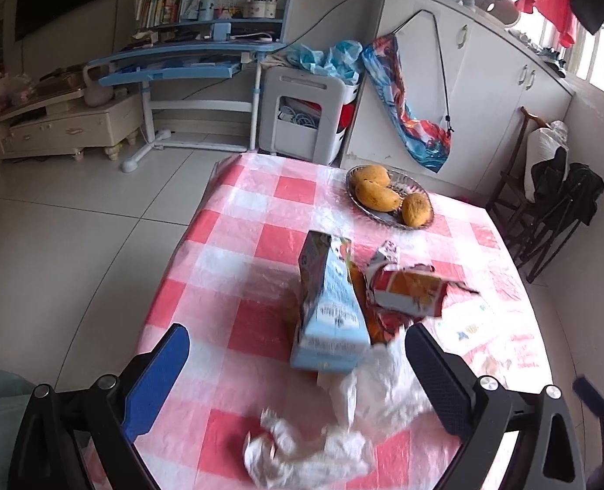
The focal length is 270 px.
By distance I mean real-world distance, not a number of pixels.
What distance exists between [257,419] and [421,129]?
123.2 centimetres

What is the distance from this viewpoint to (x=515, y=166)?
3.602 ft

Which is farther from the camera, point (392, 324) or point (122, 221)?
point (122, 221)

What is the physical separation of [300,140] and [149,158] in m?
0.792

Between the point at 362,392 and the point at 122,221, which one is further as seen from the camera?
the point at 122,221

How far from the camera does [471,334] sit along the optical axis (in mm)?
200

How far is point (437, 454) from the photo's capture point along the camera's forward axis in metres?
0.165

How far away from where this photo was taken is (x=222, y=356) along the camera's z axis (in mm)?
210

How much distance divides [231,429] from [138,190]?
3.742 ft

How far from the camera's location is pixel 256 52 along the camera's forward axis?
0.817 meters

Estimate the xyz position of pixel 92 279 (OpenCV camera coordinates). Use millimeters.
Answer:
(-686, 110, 681)

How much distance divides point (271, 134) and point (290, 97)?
20.8 cm

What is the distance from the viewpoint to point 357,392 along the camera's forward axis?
17.4 centimetres

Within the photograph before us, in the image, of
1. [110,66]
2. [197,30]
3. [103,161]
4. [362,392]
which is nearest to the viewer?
[362,392]

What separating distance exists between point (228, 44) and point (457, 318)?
36.87 inches

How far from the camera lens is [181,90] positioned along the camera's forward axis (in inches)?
46.59

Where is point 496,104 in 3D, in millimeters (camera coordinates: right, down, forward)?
(968, -700, 936)

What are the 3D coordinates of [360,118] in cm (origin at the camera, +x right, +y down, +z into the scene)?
(26.9, -57.5, 111.1)

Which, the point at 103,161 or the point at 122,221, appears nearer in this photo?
the point at 122,221

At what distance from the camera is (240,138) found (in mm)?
1394

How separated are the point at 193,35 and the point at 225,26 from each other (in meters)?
0.386

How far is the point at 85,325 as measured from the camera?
1.880 feet

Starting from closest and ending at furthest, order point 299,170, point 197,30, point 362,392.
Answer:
point 362,392 < point 299,170 < point 197,30
